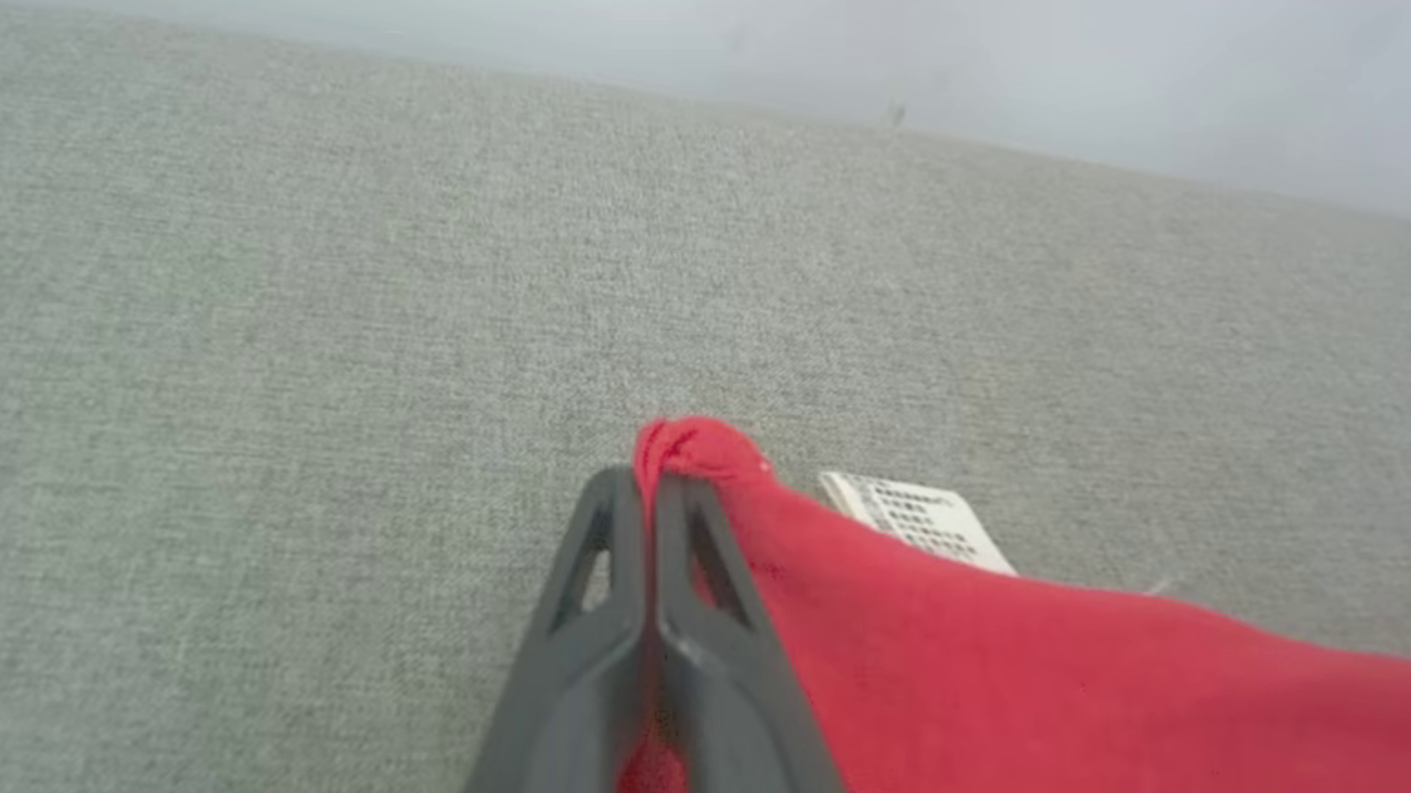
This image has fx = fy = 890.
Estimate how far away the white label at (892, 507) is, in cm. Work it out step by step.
Real span ~ 3.2 cm
Opposite edges: (823, 488), (990, 536)
Span in pixels = sqrt((990 - 823)**2 + (536 - 488)**2) = 174 px
Distance from the camera = focal length * real span / span in pixels = 890 * 3.2 / 174 = 16.4 cm
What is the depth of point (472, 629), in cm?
12.9
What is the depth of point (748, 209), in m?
0.210
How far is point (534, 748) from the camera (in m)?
0.069
